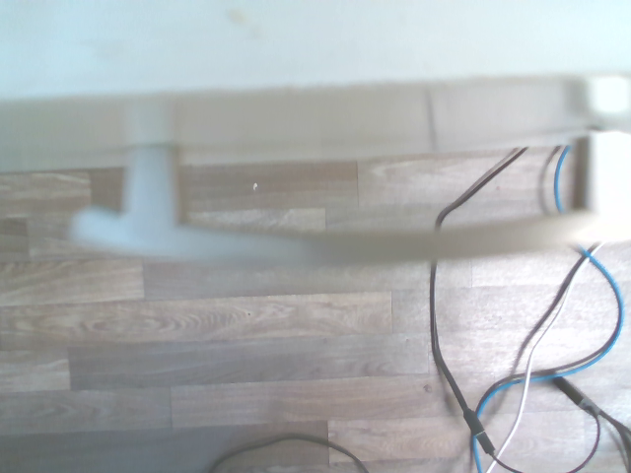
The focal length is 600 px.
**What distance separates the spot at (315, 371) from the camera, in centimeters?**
It's about 91.1 cm away.

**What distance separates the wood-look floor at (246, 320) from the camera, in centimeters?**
It's about 90.5 cm away.

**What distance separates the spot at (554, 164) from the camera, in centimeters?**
It's about 89.5 cm away.

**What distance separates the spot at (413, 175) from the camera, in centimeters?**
It's about 89.5 cm away.

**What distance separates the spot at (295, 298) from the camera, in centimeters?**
It's about 90.3 cm away.

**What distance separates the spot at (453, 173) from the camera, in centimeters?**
It's about 89.5 cm away.

